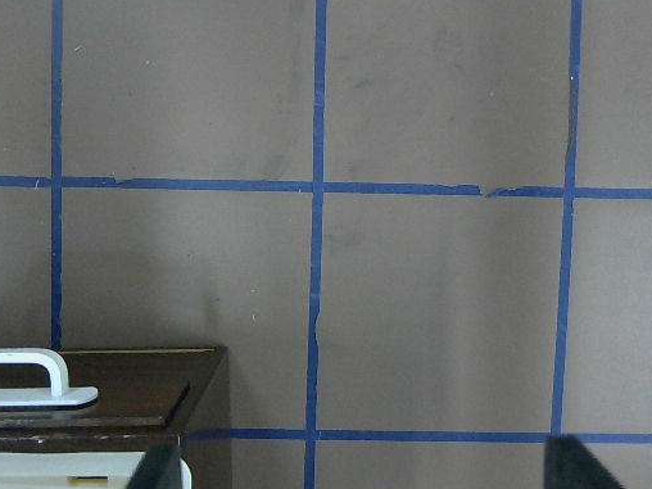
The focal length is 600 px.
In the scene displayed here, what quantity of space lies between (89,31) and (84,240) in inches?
7.63

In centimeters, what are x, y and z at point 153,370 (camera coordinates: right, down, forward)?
(-14.4, 10.5, 49.5)

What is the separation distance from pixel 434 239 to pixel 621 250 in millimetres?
182

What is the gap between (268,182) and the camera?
1.837 feet

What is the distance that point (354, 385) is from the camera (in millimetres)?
578

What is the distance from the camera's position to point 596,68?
22.19 inches

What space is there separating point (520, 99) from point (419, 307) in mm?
219

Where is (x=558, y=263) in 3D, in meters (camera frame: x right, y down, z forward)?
(0.223, 0.018, 0.577)

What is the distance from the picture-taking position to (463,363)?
0.581 m

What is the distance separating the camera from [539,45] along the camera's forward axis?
56.0 cm

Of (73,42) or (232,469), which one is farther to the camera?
(232,469)

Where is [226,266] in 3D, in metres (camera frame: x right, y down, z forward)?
(-0.094, 0.021, 0.564)

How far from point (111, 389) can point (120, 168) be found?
214mm

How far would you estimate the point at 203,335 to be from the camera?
0.569m

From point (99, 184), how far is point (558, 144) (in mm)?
435

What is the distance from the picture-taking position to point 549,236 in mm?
574

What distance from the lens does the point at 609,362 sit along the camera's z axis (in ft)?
1.923

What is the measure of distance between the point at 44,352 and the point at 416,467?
0.364 m

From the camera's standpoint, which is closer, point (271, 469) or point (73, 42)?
point (73, 42)

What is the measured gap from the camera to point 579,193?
0.572 m
